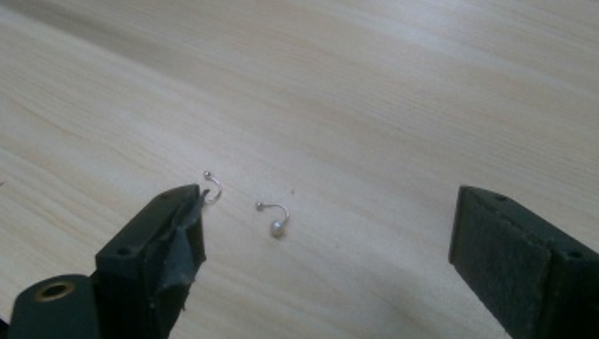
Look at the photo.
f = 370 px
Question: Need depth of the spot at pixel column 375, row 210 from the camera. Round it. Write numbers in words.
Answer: Six inches

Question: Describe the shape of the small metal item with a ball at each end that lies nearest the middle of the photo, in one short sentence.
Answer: It is a curved bar, bent like a horseshoe.

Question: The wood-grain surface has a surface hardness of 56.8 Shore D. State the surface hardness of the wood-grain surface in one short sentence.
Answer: The wood-grain surface has a hardness of 56.8 Shore D.

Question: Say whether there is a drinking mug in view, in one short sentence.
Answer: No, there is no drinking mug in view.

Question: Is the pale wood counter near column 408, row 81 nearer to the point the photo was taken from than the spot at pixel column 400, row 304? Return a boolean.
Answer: False

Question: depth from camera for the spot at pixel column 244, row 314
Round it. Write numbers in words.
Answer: Five inches

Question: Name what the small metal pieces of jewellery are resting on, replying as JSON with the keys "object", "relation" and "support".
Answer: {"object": "small metal pieces of jewellery", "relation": "on", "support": "pale wood-grain surface"}

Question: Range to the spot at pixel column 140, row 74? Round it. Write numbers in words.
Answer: Seven inches

